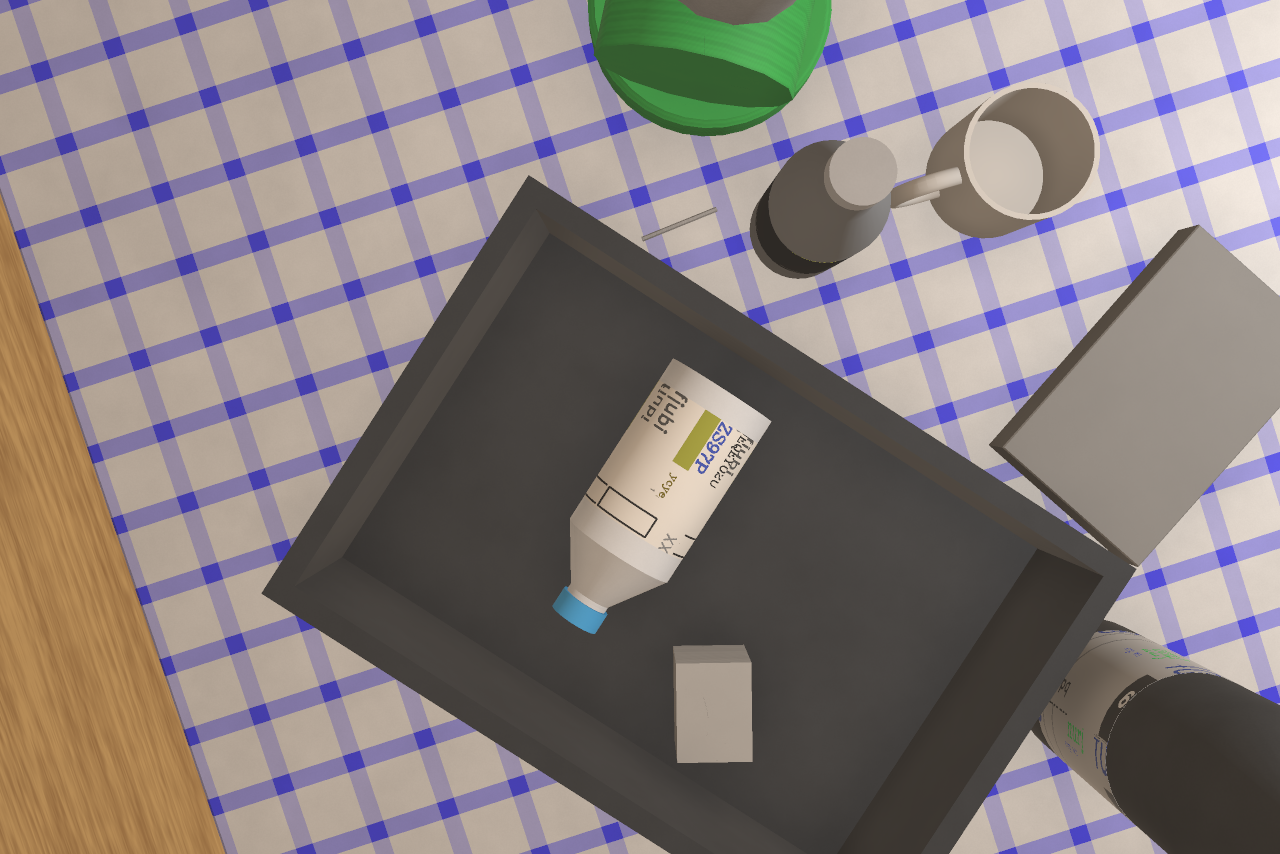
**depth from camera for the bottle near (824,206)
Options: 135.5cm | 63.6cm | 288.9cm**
63.6cm

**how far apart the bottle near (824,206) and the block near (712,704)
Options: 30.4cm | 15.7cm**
30.4cm

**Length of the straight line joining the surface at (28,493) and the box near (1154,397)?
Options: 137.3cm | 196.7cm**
137.3cm

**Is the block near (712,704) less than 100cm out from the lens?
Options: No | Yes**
Yes

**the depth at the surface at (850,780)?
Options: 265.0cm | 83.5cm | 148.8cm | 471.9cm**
83.5cm

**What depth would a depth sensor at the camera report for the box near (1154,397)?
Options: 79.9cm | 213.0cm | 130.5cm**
79.9cm

